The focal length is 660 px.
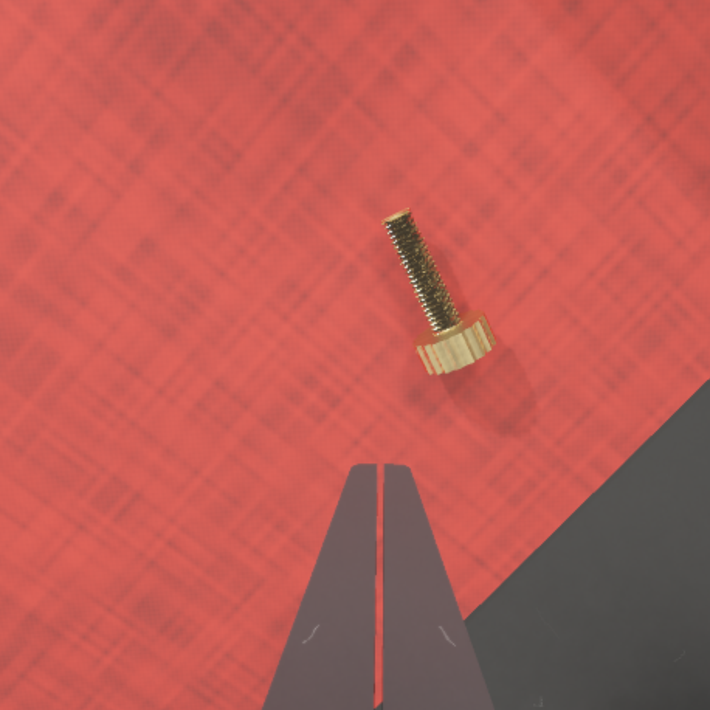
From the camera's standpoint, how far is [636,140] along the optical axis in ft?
0.529

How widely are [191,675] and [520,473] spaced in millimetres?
111

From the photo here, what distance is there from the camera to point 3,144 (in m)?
0.158

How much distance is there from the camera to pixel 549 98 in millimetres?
158

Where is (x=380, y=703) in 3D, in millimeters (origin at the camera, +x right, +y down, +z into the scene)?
(8, 104, 200)

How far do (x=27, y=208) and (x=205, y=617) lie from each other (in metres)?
0.119

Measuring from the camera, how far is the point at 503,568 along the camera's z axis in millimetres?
189

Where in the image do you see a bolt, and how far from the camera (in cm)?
(448, 329), 15.8 cm

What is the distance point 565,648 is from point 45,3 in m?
0.219

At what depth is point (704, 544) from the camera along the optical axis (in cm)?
19.1

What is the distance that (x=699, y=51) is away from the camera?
157 mm

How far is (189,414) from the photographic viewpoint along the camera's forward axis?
175mm

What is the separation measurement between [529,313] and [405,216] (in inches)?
1.73

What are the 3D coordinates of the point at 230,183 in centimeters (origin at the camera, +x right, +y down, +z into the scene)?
(-3.0, -4.2, 16.1)

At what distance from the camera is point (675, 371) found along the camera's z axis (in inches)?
6.93
